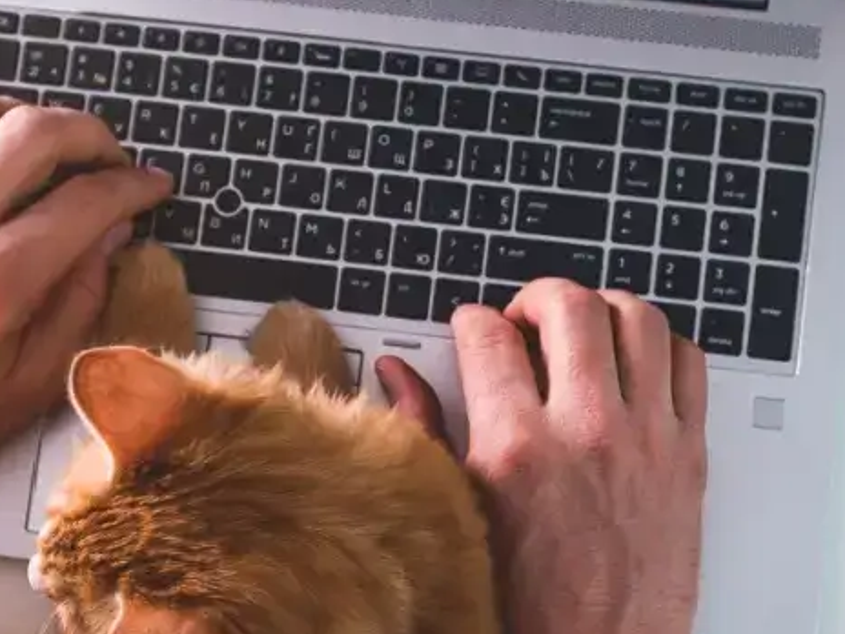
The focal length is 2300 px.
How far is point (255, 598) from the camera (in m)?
0.83
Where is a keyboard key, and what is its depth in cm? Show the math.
Position in the image: (259, 279)
Opposite edges: (184, 268), (334, 288)
Size in pixels = √((334 - 184)² + (288 - 268)²) = 151 px
Actual size ≈ 5.9 cm
Depth = focal length · actual size / size in pixels = 2300 · 5.9 / 151 = 89.9 cm
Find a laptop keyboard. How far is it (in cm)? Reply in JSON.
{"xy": [432, 172], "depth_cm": 89.5}
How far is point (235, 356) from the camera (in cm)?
90.2
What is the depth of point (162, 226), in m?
0.90
